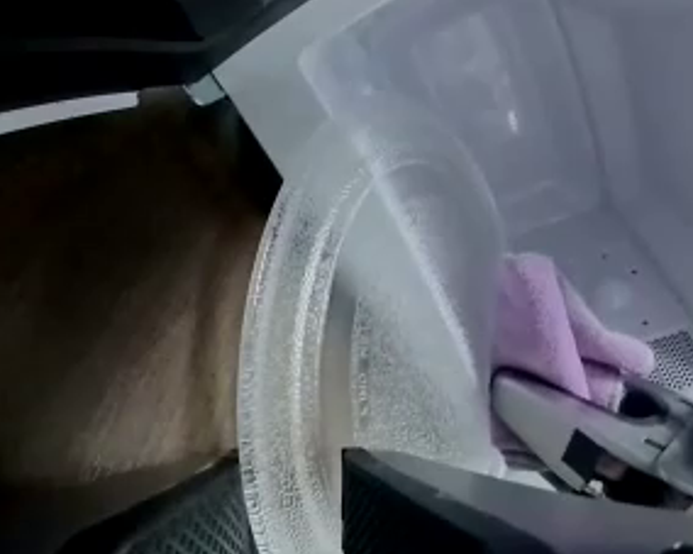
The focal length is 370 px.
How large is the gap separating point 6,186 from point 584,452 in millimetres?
227

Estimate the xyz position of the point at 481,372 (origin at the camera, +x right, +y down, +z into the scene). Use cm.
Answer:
(7.8, 5.4, 20.6)

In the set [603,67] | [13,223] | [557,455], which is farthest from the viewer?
[603,67]

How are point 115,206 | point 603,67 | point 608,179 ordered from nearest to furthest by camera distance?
point 115,206 → point 603,67 → point 608,179

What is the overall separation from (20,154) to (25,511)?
0.285 feet

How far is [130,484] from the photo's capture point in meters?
0.072

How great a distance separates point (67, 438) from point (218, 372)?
0.053m

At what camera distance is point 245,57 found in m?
0.115

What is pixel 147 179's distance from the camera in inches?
4.06

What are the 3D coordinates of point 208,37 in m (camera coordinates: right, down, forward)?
(-0.034, -0.063, 0.081)

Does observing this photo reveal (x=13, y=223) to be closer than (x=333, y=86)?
Yes

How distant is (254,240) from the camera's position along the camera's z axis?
0.491ft

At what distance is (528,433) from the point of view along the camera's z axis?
0.572 ft

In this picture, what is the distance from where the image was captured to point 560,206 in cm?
39.4

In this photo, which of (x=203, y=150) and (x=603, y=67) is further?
(x=603, y=67)

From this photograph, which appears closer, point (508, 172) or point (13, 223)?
point (13, 223)

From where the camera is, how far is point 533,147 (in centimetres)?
36.7

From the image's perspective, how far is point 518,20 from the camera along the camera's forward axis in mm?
296

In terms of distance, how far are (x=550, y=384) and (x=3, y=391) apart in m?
0.217

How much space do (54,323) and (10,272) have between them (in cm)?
1.5

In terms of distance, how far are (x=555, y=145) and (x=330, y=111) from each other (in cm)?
33.2

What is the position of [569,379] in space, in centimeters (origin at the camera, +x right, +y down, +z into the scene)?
(11.5, 5.2, 17.5)

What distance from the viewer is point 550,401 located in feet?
0.547
